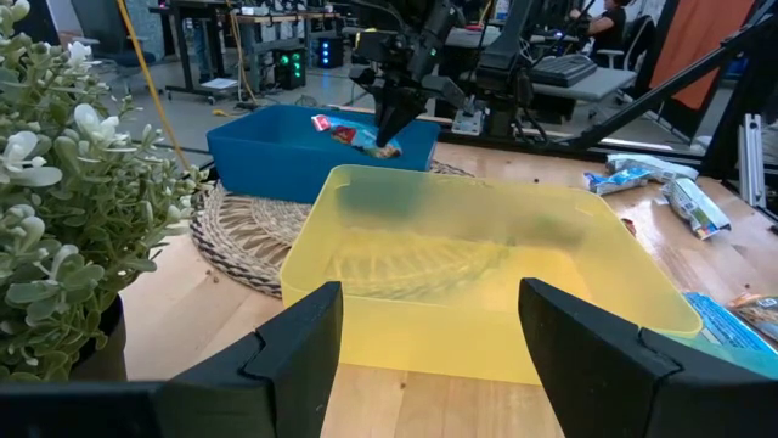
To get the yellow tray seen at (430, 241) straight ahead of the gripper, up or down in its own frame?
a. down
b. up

a.

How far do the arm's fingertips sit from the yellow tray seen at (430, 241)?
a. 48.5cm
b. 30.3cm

b.

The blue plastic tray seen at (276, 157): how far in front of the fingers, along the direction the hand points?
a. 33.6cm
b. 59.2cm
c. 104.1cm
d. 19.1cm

a.

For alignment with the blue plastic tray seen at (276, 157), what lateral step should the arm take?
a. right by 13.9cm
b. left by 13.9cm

b.

